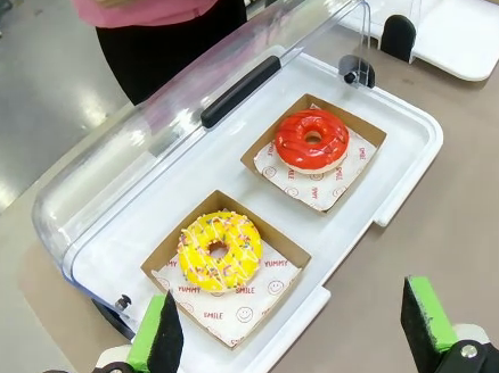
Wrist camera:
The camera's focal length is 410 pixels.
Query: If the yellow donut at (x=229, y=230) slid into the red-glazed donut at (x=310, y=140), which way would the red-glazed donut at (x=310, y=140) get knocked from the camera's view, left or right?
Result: Right
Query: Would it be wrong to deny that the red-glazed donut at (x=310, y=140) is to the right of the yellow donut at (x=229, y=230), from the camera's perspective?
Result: Yes
